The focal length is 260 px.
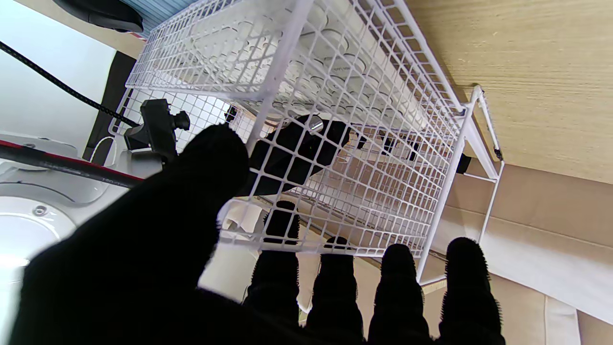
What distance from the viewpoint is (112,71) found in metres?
0.681

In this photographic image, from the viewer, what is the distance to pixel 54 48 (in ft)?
1.980

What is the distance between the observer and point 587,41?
0.459 ft

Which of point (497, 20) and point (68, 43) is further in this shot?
point (68, 43)

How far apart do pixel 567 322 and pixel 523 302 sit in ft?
0.154

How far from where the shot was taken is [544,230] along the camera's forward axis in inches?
13.48

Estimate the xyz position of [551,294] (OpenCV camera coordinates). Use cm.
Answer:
(31.0, 15.6, 33.3)

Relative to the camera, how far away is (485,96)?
0.757 feet

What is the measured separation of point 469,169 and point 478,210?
65 mm

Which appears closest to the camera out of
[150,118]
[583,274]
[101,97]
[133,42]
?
[150,118]

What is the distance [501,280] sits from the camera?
0.369m

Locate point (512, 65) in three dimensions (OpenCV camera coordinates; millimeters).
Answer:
(140, -76, 181)

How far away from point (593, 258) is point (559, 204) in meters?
0.070

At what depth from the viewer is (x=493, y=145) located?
0.335m

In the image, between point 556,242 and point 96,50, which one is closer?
point 556,242

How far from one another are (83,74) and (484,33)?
85.3 centimetres

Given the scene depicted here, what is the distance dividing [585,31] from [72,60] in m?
0.906

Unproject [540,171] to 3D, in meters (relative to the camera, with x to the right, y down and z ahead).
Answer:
(0.314, -0.004, 0.356)

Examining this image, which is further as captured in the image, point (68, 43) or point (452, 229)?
point (68, 43)

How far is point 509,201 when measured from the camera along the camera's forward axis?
372 mm

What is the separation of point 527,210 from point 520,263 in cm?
7.3

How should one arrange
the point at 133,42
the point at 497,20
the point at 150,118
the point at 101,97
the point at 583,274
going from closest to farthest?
the point at 497,20, the point at 150,118, the point at 583,274, the point at 133,42, the point at 101,97

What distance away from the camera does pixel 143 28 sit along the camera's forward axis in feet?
1.097
